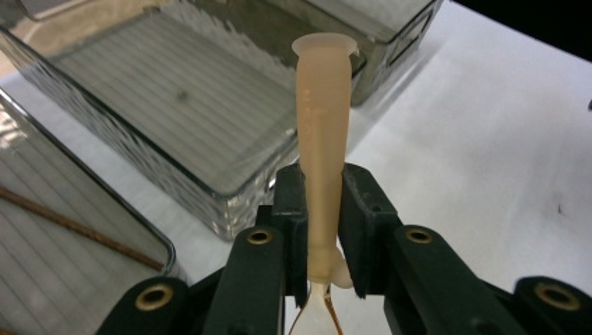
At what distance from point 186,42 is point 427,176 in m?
0.273

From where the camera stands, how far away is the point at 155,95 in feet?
0.893

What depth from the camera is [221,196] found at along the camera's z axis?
151 millimetres

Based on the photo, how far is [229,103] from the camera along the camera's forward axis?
278 millimetres

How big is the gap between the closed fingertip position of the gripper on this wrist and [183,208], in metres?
0.145

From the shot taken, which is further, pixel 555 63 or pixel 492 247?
pixel 555 63

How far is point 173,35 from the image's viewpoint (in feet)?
1.040

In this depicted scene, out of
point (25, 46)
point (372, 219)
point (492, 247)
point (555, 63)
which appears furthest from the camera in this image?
point (555, 63)

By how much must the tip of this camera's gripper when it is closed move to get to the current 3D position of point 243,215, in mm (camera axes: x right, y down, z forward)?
(-42, 22, 75)

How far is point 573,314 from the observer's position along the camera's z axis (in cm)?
5.1

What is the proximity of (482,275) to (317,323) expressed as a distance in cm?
19.2

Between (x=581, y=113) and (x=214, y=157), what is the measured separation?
1.326 ft

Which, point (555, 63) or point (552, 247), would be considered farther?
point (555, 63)

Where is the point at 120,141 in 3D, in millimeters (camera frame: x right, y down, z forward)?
(-118, -18, 204)

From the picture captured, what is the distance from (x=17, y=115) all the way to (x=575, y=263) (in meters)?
0.464

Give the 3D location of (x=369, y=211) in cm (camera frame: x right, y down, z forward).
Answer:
(1.7, 1.0, 7.0)

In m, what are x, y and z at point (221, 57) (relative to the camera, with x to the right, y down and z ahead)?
(-0.076, -0.112, 0.308)

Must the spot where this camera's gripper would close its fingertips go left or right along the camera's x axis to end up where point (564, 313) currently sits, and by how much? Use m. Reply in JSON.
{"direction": "right", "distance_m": 0.036}

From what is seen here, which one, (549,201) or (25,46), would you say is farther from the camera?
(549,201)

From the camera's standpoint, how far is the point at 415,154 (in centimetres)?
27.9

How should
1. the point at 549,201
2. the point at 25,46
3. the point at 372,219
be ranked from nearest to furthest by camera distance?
the point at 372,219 → the point at 25,46 → the point at 549,201

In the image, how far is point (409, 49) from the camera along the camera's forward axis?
0.320 meters

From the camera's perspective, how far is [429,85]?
331mm

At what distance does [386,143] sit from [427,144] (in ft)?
0.139

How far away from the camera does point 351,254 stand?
7.9 cm

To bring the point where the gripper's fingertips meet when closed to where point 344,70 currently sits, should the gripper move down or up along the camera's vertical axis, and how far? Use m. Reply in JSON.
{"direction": "up", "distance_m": 0.034}

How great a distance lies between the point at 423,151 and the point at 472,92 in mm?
116
